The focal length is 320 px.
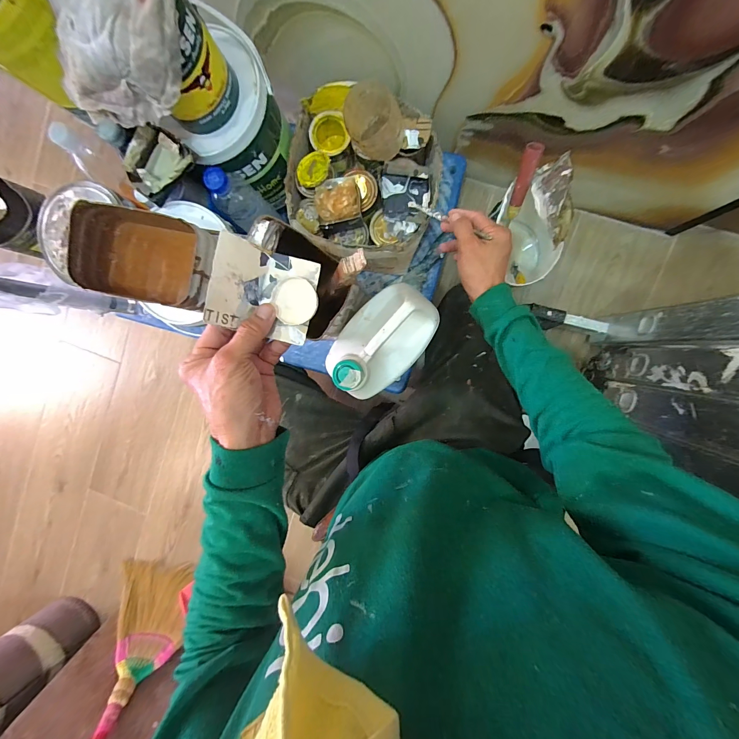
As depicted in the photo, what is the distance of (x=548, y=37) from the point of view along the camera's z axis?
38.5 cm

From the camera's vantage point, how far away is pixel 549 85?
441 millimetres

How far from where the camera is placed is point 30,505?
89.7 cm

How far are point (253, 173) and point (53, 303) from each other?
1.285 feet

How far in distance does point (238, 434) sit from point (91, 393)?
0.960m

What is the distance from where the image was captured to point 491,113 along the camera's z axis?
0.516 m

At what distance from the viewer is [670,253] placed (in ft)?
2.258

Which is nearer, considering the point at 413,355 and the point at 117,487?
the point at 413,355

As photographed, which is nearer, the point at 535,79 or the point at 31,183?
the point at 535,79

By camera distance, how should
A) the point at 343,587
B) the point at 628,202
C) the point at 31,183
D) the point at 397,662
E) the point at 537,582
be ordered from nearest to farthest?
the point at 397,662, the point at 537,582, the point at 343,587, the point at 628,202, the point at 31,183

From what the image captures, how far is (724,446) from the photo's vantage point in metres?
0.365

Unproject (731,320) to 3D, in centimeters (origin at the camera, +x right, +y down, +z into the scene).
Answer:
(44.4, -6.0, 39.2)

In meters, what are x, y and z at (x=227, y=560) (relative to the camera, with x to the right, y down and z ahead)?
(-0.124, 0.166, 0.278)

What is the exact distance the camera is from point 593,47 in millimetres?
377

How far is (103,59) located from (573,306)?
842 mm

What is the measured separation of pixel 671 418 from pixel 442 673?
480 millimetres

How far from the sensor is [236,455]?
0.265 metres

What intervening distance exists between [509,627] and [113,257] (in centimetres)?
59.4

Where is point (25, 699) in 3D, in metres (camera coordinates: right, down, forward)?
(-0.757, 0.725, 0.702)

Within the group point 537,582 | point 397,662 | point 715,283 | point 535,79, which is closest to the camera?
point 397,662

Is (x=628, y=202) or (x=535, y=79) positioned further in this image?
(x=628, y=202)

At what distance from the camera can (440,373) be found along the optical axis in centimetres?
56.2

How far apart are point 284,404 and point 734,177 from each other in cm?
82.6
